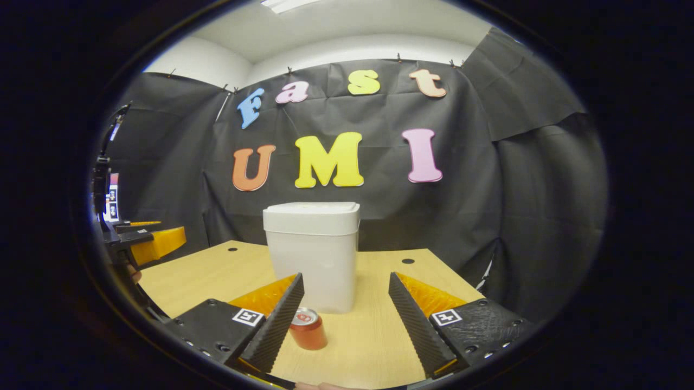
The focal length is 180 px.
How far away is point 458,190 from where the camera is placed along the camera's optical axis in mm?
713

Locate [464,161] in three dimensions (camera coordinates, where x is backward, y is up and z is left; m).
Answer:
(-0.693, 0.222, -0.566)

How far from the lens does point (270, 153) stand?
88.9cm

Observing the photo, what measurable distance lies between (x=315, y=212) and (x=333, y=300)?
9.37 inches

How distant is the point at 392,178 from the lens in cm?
77.5

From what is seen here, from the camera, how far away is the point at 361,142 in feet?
2.67

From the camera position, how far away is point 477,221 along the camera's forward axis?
68.0 cm

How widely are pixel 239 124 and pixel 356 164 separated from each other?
0.91m

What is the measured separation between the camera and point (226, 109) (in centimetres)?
91.2

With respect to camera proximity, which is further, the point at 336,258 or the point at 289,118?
the point at 289,118

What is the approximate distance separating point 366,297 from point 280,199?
0.70 metres

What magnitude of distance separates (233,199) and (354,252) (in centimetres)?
92.9

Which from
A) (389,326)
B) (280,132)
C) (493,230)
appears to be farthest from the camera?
(280,132)

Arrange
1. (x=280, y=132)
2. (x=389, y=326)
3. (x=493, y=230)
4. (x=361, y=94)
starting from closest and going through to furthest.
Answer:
(x=389, y=326)
(x=493, y=230)
(x=361, y=94)
(x=280, y=132)

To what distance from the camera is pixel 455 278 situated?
445 mm

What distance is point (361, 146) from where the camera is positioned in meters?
0.81

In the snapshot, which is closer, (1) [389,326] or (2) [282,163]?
(1) [389,326]

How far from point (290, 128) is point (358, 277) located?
926 millimetres

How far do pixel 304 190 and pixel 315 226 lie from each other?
0.59 meters

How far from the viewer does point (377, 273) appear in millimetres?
578

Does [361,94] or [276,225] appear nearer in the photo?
[276,225]

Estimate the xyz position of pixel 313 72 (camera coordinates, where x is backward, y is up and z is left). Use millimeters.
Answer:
(-863, 1022, 253)

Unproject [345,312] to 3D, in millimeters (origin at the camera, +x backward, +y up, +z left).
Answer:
(-344, -314, 12)
